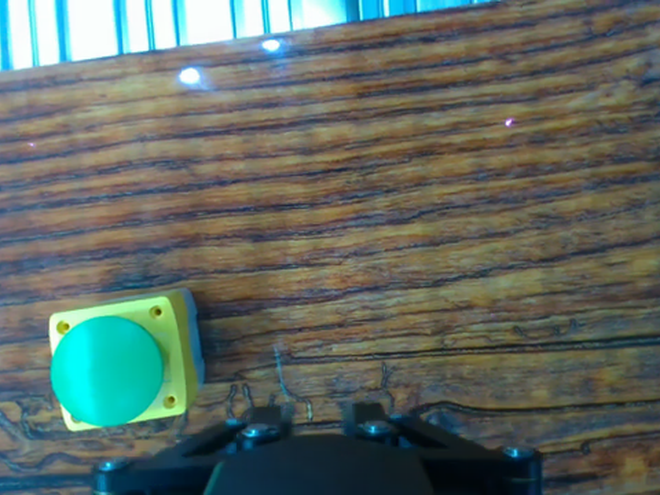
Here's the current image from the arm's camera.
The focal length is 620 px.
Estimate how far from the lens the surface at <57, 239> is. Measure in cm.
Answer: 42.0 centimetres
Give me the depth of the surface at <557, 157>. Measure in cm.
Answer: 43.0 centimetres
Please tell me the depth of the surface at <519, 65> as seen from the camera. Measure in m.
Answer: 0.429 metres
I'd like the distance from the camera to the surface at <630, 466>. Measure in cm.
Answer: 43.2 centimetres
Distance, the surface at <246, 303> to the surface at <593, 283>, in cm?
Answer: 23.9 centimetres
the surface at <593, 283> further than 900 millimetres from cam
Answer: nope
